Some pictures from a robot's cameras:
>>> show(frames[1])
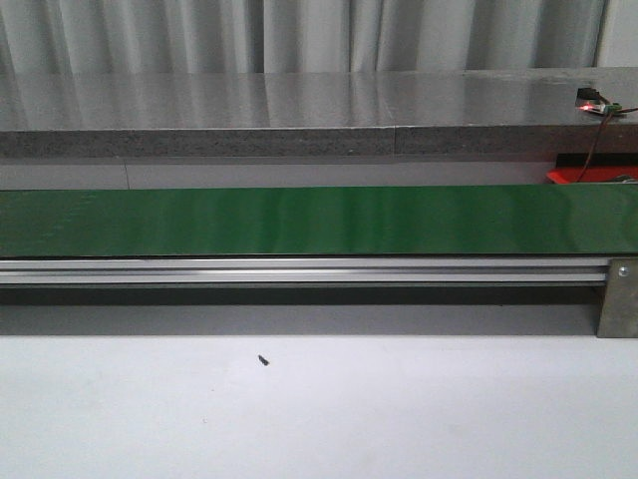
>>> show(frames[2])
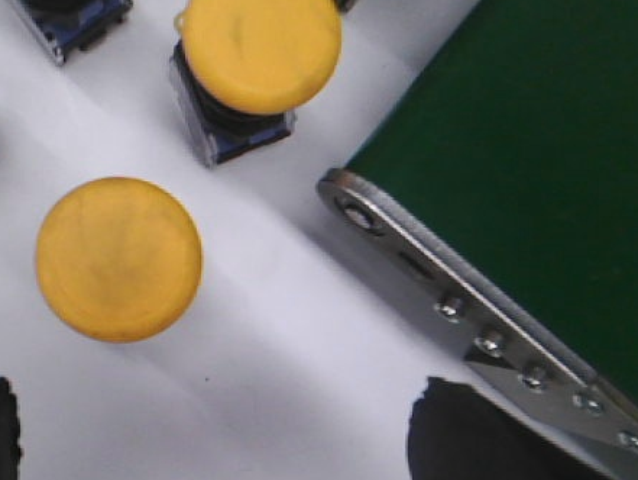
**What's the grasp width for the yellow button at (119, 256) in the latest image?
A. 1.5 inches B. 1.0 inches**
A

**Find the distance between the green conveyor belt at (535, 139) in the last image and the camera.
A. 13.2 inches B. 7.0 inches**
B

